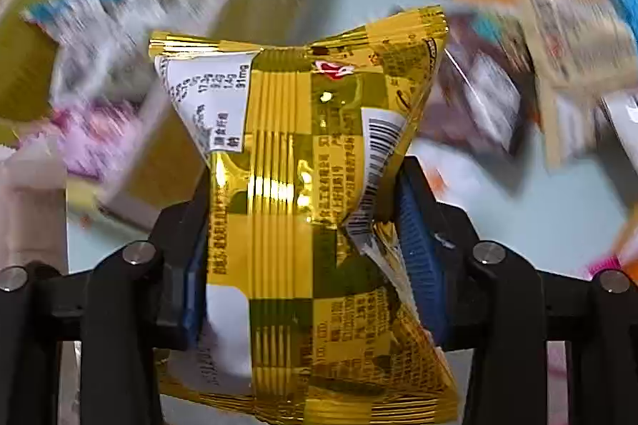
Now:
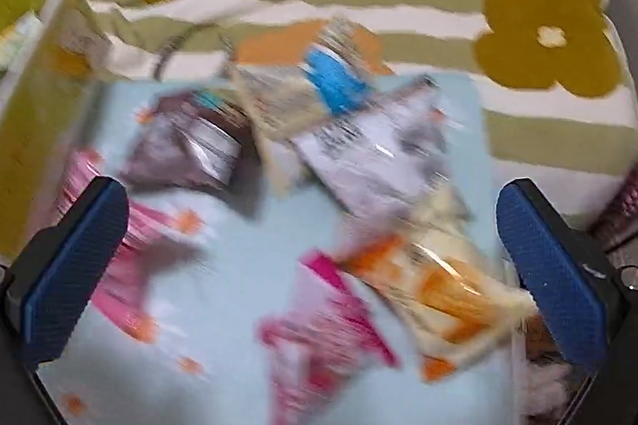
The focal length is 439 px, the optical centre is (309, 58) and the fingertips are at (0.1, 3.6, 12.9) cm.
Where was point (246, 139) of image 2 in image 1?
[527, 89]
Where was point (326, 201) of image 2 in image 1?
[608, 186]
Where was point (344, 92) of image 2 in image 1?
out of view
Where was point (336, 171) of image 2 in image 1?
out of view
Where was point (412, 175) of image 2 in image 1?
out of view
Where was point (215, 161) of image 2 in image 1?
[494, 114]
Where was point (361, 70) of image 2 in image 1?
out of view
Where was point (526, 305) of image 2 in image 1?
out of view
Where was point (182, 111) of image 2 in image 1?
[451, 38]
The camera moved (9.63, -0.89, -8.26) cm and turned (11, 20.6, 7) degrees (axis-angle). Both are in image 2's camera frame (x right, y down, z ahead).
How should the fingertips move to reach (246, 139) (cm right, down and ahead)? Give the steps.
In image 1: (527, 89)
Lens distortion: too large to triangulate
Estimated depth ≈ 35.7 cm
Right of the camera = (x - centre x) × depth / focal length = (246 - 309) × 35.7 / 439 = -5.1 cm
Down from the camera = (y - centre y) × depth / focal length = (139 - 58) × 35.7 / 439 = 6.6 cm
From the fingertips = (right, down, depth) - fingertips = (-5.1, 6.6, 35.7) - (0.1, 3.6, 12.9) = (-5.2, 3.0, 22.8) cm
Between the fingers? no
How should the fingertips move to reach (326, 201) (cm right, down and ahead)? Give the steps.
In image 1: (608, 186)
Lens distortion: too large to triangulate
Estimated depth ≈ 34.7 cm
Right of the camera ≈ 1.4 cm
Down from the camera ≈ 11.7 cm
From the fingertips = (right, down, depth) - fingertips = (1.4, 11.7, 34.7) - (0.1, 3.6, 12.9) = (1.3, 8.1, 21.8) cm
Between the fingers? no
